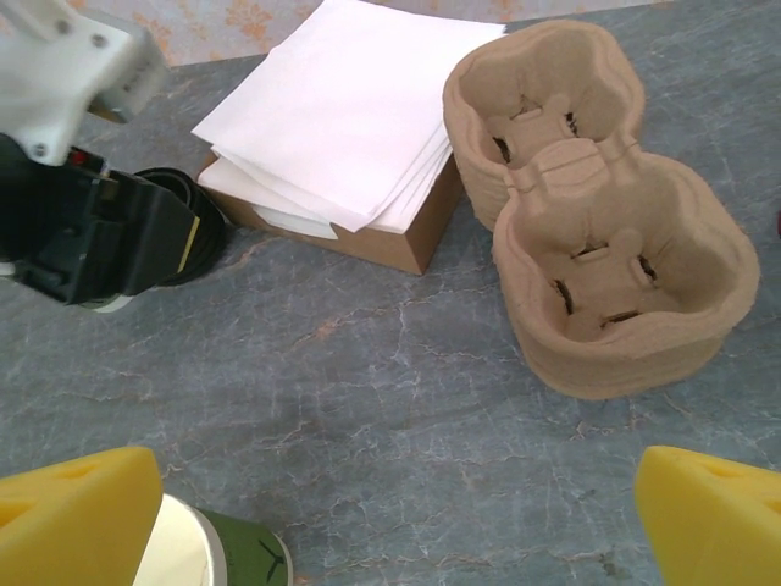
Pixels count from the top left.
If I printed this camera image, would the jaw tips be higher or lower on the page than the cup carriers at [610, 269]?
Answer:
In the camera image, the jaw tips appear lower than the cup carriers at [610, 269].
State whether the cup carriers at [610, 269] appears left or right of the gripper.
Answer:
Confirmed: right.
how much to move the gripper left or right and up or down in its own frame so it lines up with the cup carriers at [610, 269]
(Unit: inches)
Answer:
Move 4.7 in to the right and 1.3 in down.
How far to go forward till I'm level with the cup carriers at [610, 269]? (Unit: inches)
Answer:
Looks like 6.8 in.
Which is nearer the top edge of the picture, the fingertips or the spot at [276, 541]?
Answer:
The fingertips are closer to the top edge than the spot at [276, 541].
